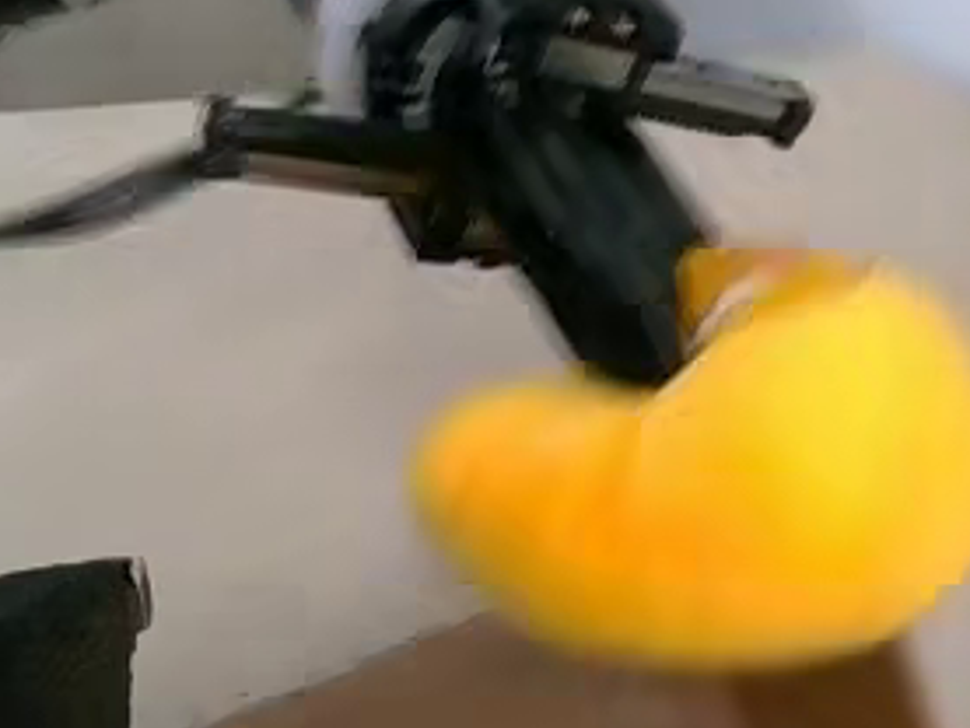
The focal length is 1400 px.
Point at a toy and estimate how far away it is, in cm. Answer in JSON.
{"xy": [740, 491], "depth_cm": 16.7}
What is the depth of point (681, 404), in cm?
17.5
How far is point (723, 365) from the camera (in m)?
0.176
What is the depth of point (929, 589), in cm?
17.4
